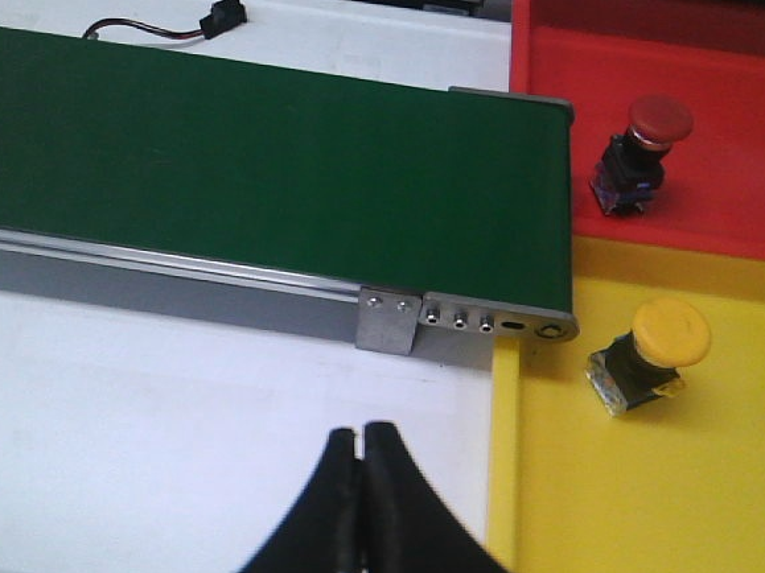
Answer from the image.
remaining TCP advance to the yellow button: 20.2 centimeters
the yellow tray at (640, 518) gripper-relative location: 14.6 centimeters right, 16.1 centimeters down and 19.0 centimeters forward
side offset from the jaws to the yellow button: 15.1 centimeters right
